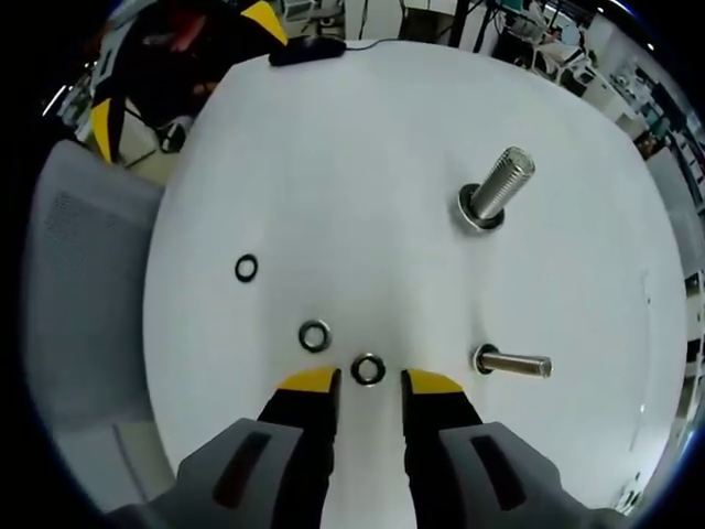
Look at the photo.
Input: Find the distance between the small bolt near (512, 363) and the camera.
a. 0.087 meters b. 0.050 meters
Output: a
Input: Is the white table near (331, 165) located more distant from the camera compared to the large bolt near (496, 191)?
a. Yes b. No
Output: a
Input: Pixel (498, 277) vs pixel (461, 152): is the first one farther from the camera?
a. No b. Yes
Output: a
